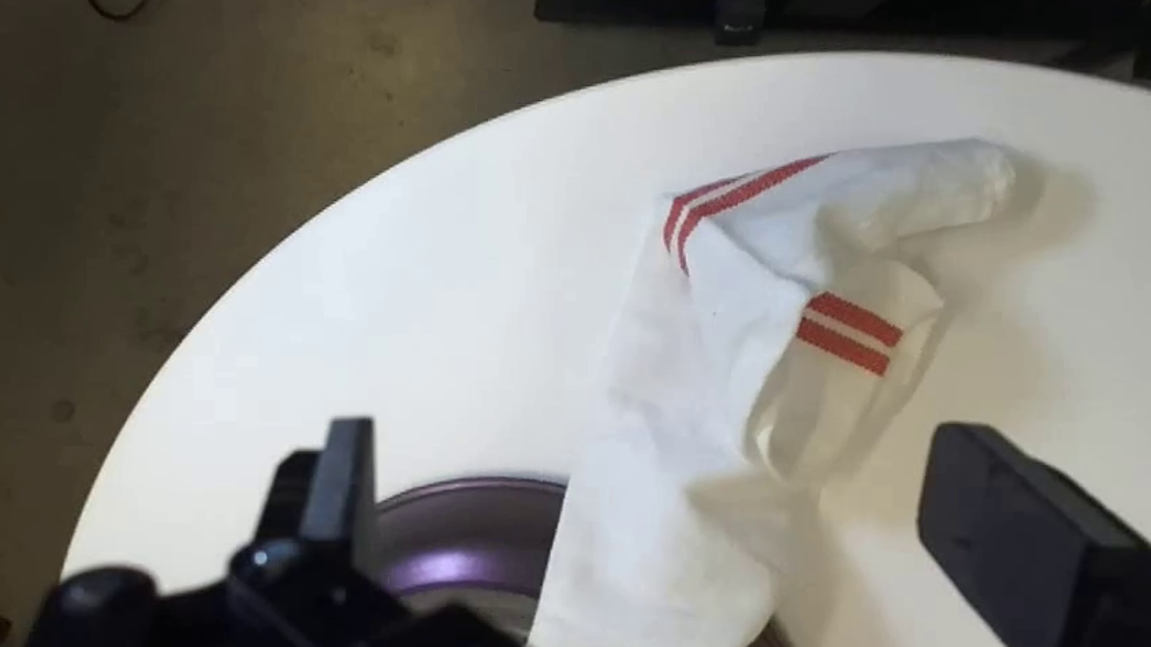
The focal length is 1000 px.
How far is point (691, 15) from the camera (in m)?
1.24
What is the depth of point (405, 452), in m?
0.57
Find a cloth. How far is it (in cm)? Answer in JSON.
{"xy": [774, 326], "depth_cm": 42.5}
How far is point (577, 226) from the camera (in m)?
0.52
